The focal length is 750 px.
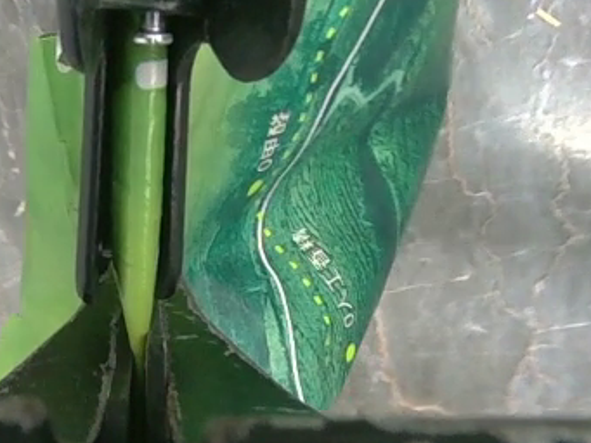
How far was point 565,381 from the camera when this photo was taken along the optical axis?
1.020ft

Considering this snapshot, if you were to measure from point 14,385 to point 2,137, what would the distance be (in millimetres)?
246

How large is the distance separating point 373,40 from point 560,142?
0.472 feet

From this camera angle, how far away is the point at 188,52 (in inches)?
4.07

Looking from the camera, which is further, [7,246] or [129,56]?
[7,246]

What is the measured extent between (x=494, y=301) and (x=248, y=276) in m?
0.161

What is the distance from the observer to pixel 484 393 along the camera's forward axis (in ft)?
1.036

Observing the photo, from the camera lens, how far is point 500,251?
0.297 metres

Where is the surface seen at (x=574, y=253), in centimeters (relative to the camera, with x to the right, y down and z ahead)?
(9.8, 1.1, 29.5)

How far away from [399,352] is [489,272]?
0.155ft

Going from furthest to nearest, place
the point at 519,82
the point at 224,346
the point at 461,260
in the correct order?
the point at 461,260 > the point at 519,82 > the point at 224,346

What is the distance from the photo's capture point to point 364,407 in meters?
0.323

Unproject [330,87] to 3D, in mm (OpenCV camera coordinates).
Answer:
(7, -28, 158)

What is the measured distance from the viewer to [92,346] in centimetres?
9.4

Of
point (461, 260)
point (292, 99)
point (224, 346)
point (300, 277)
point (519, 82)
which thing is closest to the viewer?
point (224, 346)

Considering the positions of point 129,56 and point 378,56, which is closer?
point 129,56

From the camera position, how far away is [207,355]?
0.309ft

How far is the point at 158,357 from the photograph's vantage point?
0.093 m

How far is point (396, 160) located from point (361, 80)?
0.041 metres

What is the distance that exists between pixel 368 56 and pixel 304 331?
0.063 metres

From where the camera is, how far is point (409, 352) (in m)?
0.314

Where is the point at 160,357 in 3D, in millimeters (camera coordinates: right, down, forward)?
(-17, 17, 93)
